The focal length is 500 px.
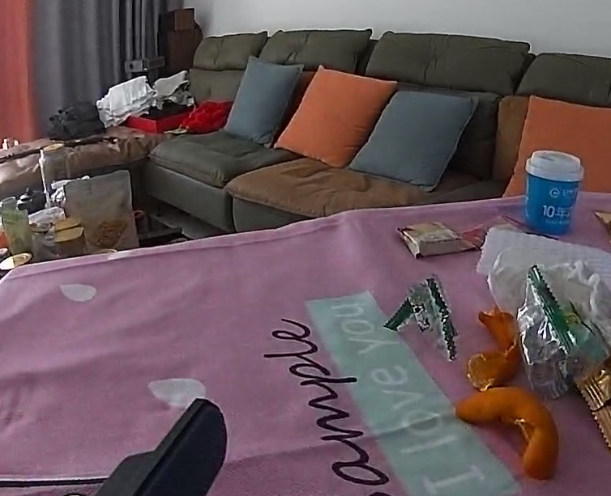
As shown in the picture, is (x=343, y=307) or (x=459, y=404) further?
(x=343, y=307)

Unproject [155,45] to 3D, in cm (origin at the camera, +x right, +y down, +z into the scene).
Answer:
(-119.6, -148.7, 341.5)

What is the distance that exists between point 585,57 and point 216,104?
1.81m

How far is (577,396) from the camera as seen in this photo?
0.757ft

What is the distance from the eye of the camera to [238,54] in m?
2.61

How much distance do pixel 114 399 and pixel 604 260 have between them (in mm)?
361

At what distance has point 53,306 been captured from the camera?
0.34 m

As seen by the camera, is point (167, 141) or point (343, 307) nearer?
point (343, 307)

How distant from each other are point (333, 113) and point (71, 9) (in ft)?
7.97

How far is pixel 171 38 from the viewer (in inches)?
126.96

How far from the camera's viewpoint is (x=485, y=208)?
1.567 feet

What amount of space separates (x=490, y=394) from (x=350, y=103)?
1740 millimetres

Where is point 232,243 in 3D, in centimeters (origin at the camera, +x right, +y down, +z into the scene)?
(-6.4, -0.4, 43.2)

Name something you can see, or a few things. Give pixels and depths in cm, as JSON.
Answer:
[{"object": "pink tablecloth", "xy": [225, 352], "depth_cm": 29.2}]

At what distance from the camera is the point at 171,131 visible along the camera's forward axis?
8.233 feet

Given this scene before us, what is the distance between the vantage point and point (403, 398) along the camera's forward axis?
24.7cm

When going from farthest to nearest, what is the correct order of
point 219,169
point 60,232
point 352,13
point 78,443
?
1. point 352,13
2. point 219,169
3. point 60,232
4. point 78,443

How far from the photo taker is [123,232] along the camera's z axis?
1093 mm
